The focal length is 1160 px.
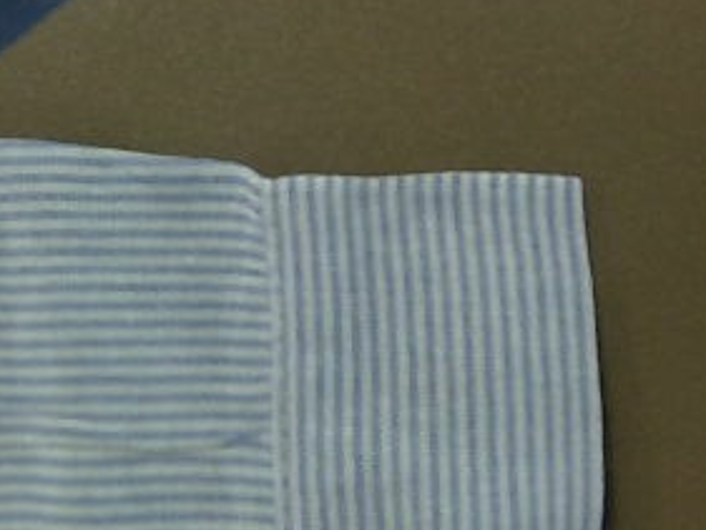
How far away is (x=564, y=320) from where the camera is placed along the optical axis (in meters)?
0.160

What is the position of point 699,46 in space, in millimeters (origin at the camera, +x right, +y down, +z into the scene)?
(48, -30, 162)

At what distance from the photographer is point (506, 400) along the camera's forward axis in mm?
160

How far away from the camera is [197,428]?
0.163 metres

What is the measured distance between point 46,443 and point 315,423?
0.038 metres

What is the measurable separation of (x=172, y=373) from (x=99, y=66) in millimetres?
46

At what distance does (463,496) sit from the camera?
158mm

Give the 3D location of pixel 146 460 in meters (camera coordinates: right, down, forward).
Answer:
(-0.029, 0.027, 0.164)

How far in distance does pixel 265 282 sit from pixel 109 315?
2.3 cm

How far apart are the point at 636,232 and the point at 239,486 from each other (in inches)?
2.57

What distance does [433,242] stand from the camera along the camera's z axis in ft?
0.529

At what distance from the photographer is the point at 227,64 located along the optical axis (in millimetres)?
167

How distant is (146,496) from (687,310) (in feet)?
0.259

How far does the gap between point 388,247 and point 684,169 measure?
0.139 ft

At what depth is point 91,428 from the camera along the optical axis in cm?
16.4

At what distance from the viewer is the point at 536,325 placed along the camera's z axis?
160 millimetres

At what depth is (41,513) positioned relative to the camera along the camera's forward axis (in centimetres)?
16.3

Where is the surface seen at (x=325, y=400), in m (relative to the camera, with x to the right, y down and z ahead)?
(-0.004, 0.019, 0.161)
